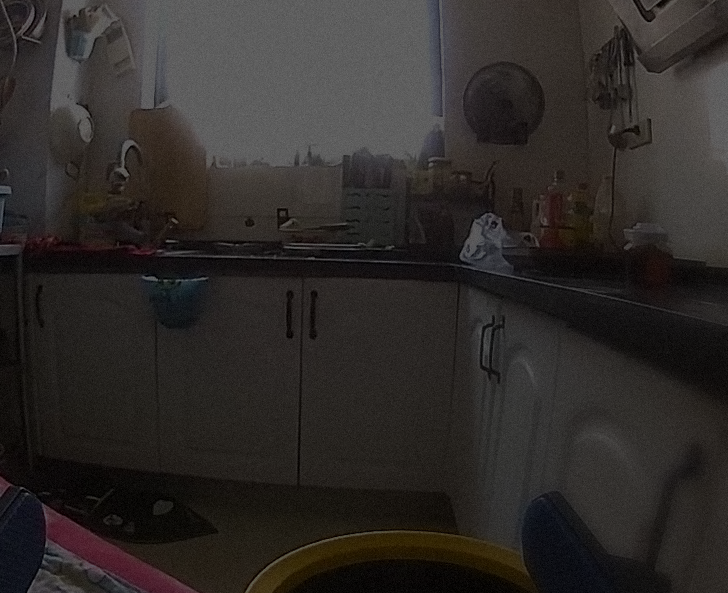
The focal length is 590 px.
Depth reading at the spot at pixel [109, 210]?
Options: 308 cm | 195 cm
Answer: 195 cm
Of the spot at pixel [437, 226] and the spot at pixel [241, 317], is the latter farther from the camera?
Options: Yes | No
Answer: No
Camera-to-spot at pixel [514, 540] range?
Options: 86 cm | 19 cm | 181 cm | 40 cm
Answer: 86 cm
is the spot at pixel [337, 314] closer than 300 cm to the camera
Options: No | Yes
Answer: Yes
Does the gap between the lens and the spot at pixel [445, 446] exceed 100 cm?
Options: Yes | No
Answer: Yes
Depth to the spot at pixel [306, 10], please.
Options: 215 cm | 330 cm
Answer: 215 cm
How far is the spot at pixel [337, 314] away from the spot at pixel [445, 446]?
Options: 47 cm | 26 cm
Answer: 47 cm
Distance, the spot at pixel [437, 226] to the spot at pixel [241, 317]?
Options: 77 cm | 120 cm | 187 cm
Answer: 77 cm
